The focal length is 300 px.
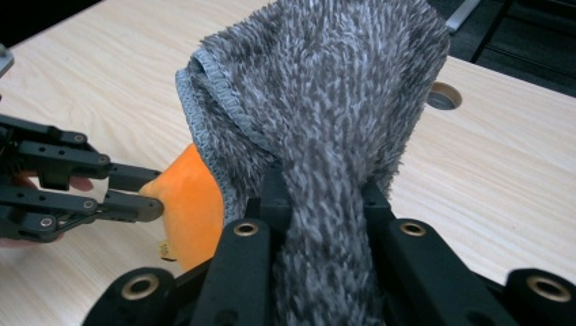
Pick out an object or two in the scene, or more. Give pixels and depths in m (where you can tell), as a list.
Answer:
- orange plush toy (193, 204)
- grey cloth (326, 116): 0.077 m

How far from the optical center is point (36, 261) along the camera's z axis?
0.255 meters

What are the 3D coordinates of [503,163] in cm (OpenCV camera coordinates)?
(22.8, 0.1, 31.0)

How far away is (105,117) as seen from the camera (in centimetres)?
34.9

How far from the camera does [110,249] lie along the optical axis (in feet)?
0.857

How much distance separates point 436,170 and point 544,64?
150.0 cm

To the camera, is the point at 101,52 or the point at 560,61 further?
the point at 560,61

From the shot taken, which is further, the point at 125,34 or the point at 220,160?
the point at 125,34

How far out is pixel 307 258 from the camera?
0.064 m

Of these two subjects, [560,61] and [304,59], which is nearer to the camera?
[304,59]

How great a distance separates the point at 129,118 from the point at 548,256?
443mm

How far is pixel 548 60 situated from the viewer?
134.0 centimetres

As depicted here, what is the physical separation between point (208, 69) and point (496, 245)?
0.950ft

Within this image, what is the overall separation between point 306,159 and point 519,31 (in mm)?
1918

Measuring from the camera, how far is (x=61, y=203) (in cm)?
17.6

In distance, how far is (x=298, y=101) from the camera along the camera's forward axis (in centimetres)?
8.2

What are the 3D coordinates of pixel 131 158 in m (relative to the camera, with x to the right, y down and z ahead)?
(-0.168, -0.005, 0.316)

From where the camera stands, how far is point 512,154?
1.039 ft
